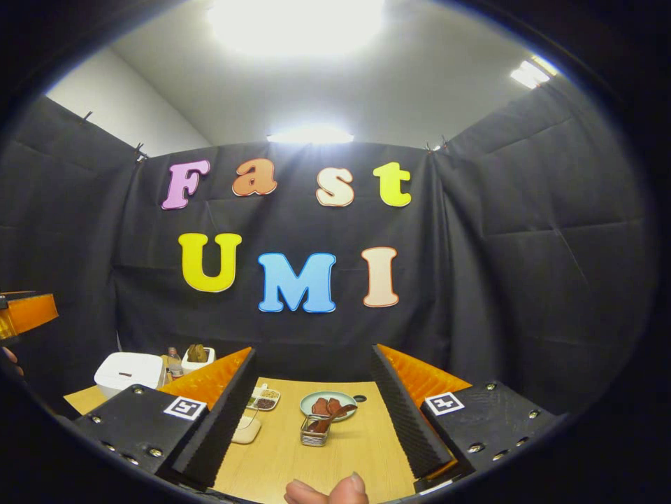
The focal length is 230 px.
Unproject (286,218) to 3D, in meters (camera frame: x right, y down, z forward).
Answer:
(-0.222, -0.176, 0.990)

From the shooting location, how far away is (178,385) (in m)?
0.070

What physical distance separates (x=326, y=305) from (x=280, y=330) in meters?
0.247

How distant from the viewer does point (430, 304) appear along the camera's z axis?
0.955 metres

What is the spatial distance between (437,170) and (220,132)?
273.8cm

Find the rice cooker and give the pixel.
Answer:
(131, 371)

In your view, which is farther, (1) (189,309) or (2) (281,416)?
(1) (189,309)

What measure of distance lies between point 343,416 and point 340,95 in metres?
2.805

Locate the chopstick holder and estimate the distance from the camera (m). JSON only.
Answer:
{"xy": [196, 358], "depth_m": 0.622}

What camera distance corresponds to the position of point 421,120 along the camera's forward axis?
6.983 feet

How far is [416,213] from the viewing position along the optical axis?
105.8cm

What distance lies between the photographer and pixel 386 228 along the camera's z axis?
104.2 cm

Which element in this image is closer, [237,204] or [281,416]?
[281,416]

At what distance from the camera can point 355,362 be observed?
917 mm

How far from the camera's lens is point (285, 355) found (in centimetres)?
90.8

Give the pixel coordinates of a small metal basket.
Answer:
[315,430]

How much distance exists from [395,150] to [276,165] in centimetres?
68.2

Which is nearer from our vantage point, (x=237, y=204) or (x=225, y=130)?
(x=237, y=204)

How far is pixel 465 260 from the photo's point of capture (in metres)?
0.866

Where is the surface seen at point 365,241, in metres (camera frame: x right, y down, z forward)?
(0.137, -0.056, 1.021)
